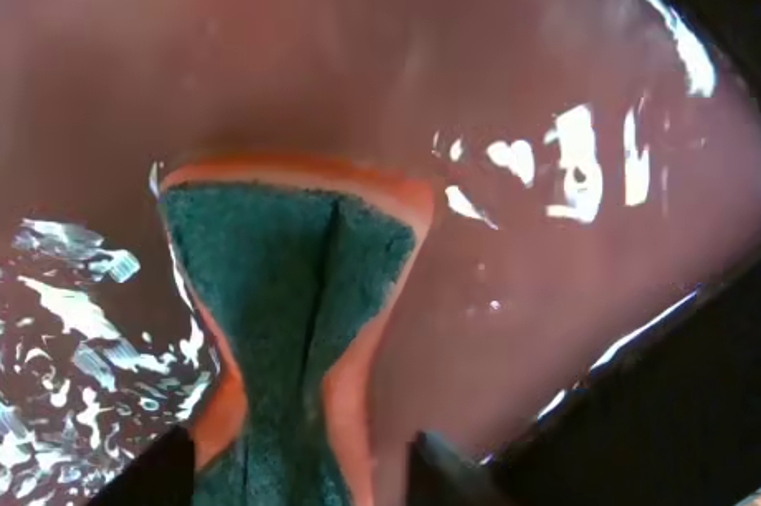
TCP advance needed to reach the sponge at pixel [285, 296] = 0.4 in.
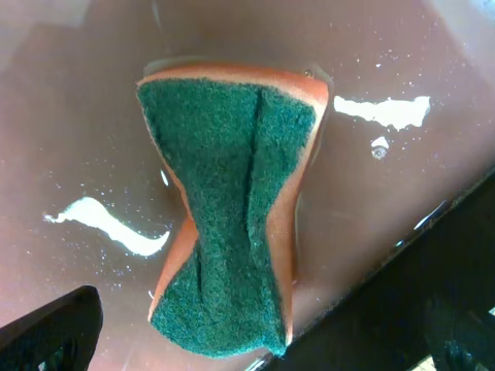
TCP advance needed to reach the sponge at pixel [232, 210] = 0.5 in.
